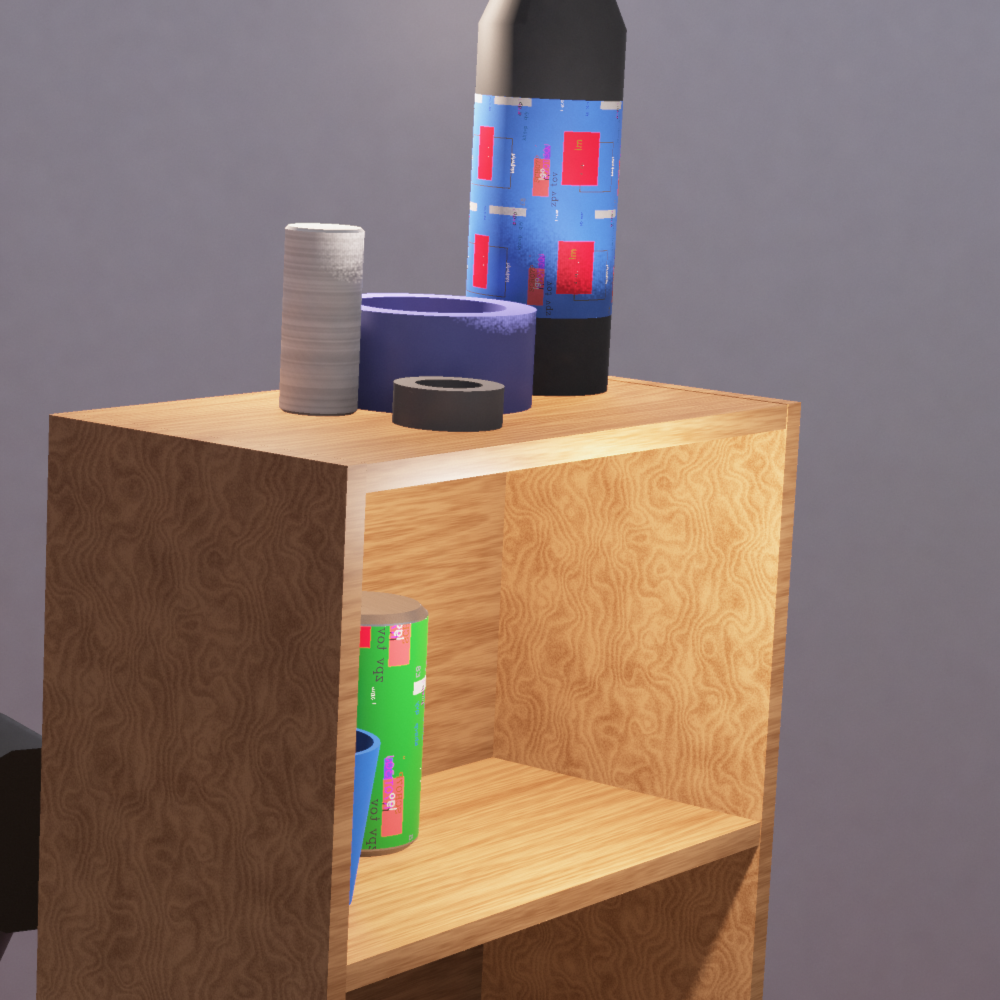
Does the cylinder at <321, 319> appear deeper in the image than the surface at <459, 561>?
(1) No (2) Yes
(1)

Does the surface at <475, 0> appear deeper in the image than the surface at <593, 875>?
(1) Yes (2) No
(1)

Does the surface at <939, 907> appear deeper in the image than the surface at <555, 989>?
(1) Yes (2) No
(1)

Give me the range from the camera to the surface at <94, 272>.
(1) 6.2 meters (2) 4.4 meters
(2)

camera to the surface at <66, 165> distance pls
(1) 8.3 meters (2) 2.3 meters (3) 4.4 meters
(3)

